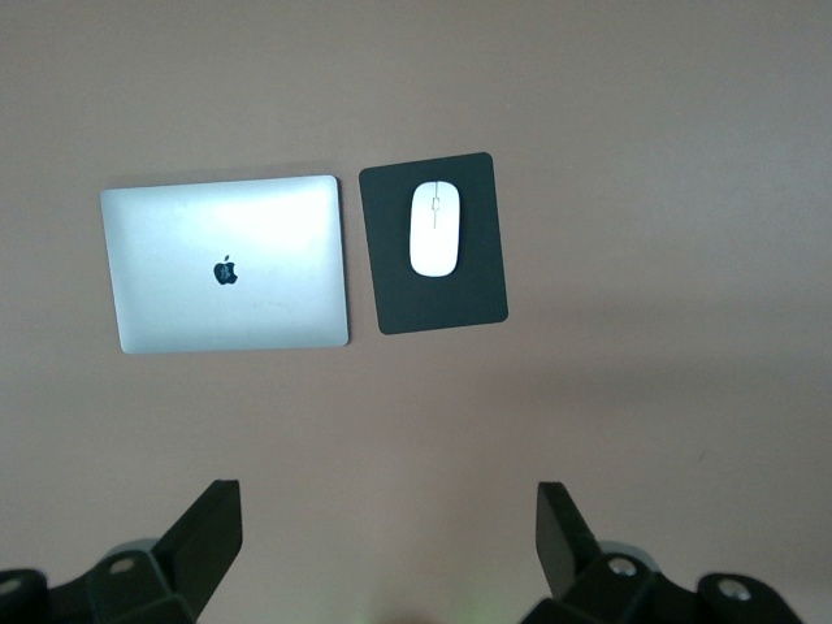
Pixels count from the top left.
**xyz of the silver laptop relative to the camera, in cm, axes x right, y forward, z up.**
[-24.7, 63.5, 6.5]

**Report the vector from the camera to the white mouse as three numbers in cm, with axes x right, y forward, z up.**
[1.8, 60.1, 12.7]

